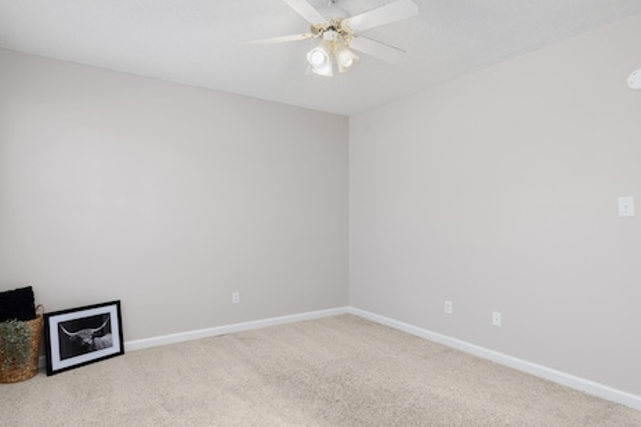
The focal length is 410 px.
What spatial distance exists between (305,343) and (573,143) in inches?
105

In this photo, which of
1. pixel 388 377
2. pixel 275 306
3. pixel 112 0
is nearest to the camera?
pixel 112 0

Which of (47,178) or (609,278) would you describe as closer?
(609,278)

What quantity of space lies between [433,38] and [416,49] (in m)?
0.19

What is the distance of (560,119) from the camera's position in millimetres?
2923

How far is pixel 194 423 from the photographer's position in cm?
228

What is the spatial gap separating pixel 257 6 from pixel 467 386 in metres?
2.82

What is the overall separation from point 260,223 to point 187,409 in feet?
7.03

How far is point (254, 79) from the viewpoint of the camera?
367 cm

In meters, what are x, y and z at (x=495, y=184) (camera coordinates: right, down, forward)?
(1.42, -0.23, 3.35)

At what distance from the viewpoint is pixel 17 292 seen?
9.59 feet

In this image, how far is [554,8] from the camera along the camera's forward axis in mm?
2498

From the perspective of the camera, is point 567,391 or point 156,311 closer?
point 567,391

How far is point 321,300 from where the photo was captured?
15.4 ft

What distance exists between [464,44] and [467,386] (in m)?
2.42

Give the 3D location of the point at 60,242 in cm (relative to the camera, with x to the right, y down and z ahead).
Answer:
(-209, 24, 320)

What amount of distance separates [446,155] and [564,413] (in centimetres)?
219

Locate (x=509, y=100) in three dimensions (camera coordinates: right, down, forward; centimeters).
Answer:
(147, -88, 324)

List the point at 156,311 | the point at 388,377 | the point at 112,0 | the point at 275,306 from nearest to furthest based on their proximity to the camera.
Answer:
the point at 112,0, the point at 388,377, the point at 156,311, the point at 275,306

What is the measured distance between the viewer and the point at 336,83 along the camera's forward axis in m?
3.77

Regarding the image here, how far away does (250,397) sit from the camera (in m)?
2.62

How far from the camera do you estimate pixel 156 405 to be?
8.15 ft
